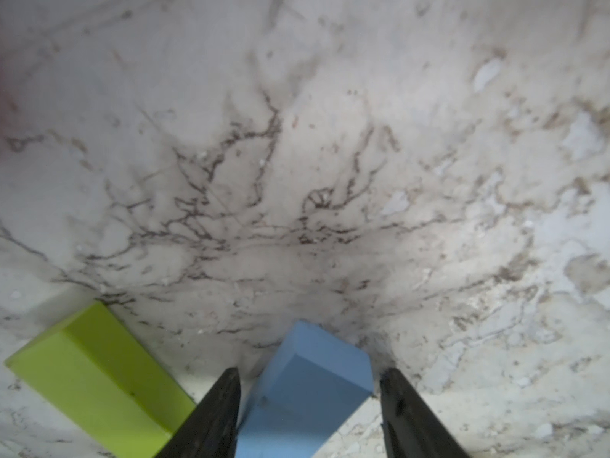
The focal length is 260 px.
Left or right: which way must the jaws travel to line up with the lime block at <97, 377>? Left.
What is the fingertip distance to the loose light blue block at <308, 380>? 0.020 m from the fingertips.
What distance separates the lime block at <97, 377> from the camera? The camera is 0.085 m from the lime block at <97, 377>.
